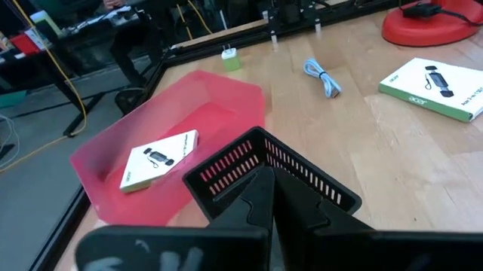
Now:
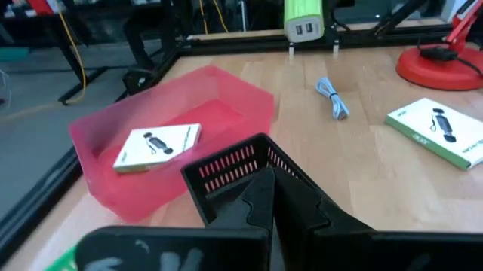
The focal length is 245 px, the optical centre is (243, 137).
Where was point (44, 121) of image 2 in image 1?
[54, 157]
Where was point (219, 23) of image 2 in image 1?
[202, 27]
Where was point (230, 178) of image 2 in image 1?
[233, 176]
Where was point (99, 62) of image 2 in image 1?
[96, 89]
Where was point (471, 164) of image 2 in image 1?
[473, 115]
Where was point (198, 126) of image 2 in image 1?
[194, 132]
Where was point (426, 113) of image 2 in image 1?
[419, 72]
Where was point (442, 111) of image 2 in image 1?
[435, 68]
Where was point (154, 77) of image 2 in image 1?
[145, 93]
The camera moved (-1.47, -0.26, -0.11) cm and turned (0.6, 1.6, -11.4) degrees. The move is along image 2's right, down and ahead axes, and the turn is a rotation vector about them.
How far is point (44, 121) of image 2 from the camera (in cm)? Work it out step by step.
Same point in image 1: (54, 157)
Lens distortion: small
Without the rotation = (54, 157) rotated by (-0.6, -1.6, 11.4) degrees = (42, 121)
Parallax in x = 42 - 44 = -2 px, too small to triangulate
Estimated depth: about 223.1 cm
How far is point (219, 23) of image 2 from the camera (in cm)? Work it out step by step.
Same point in image 1: (202, 27)
Lens distortion: small
Without the rotation = (202, 27) rotated by (-0.6, -1.6, 11.4) degrees = (218, 23)
Parallax in x = 218 - 219 = -1 px, too small to triangulate
Estimated depth: about 256.0 cm
